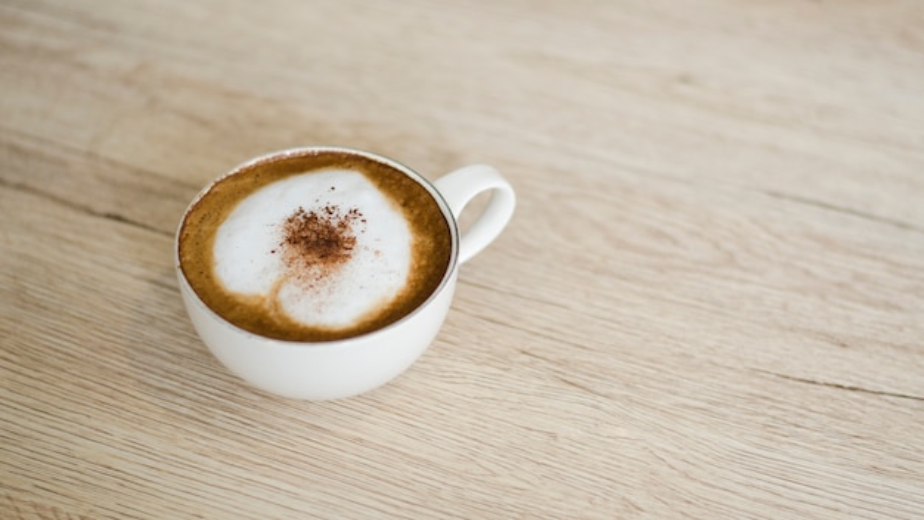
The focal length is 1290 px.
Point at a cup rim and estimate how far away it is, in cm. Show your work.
Position in the image: (321, 151)
Edge pixels: (173, 254), (456, 231)
Span in pixels = √((456 - 173)² + (254 - 231)²) = 284 px
True span ≈ 10.3 cm
Depth = focal length × true span / span in pixels = 1290 × 10.3 / 284 = 46.8 cm
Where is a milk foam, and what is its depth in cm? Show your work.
Position in the image: (338, 287)
Edge pixels: (214, 244), (409, 254)
Span in pixels = √((409 - 214)² + (254 - 244)²) = 195 px
True span ≈ 6.9 cm
Depth = focal length × true span / span in pixels = 1290 × 6.9 / 195 = 45.6 cm
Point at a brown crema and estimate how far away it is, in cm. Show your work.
Position in the image: (313, 241)
Edge pixels: (180, 250), (449, 232)
Span in pixels = √((449 - 180)² + (250 - 232)²) = 270 px
True span ≈ 9.6 cm
Depth = focal length × true span / span in pixels = 1290 × 9.6 / 270 = 45.9 cm
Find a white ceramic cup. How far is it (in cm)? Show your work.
Position in the image: (378, 343)
Edge pixels: (242, 378), (514, 201)
Span in pixels = √((514 - 242)² + (378 - 201)²) = 325 px
True span ≈ 11.1 cm
Depth = focal length × true span / span in pixels = 1290 × 11.1 / 325 = 44.1 cm
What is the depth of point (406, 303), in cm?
44.5
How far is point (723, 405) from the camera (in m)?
0.485
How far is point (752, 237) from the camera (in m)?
0.557
